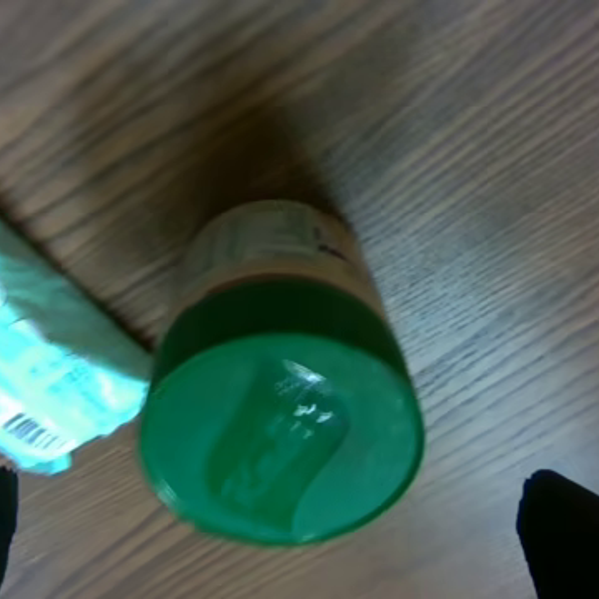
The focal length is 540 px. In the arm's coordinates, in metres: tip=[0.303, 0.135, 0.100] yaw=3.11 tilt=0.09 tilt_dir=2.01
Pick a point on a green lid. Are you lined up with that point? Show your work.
Green lid: at (283, 421)
Where the gripper would land: (265, 404)
Error right in the picture ≈ 0.004 m
Error up in the picture ≈ -0.005 m
Picture right, in the arm's axes = (cos(yaw), sin(yaw)) = (cos(3.11), sin(3.11)) = (-1.000, 0.032)
Picture up, in the arm's axes = (-sin(yaw), cos(yaw)) = (-0.032, -1.000)
Move = error right × picture right + error up × picture up = 0.004 × (-1.000, 0.032) + (-0.005) × (-0.032, -1.000) = (-0.004, 0.005) m
Goal = tip + move = (0.303, 0.135) + (-0.004, 0.005) = (0.299, 0.140) m
Distance to move = √((-0.004)² + 0.005²) = 0.006 m
Lined up (within 0.02 m)? 0.006 < 0.02, so yes
